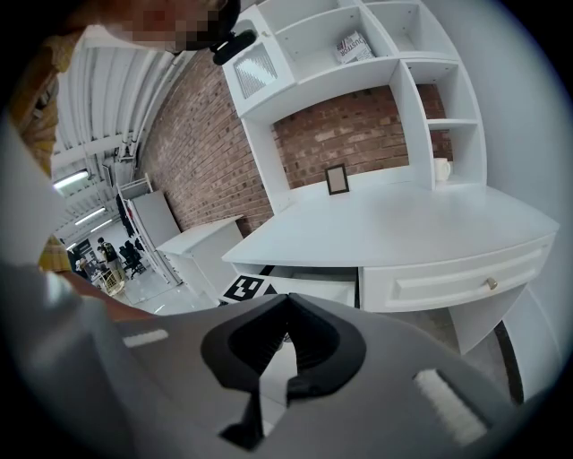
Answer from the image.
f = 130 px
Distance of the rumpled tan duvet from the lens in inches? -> no rumpled tan duvet in this image
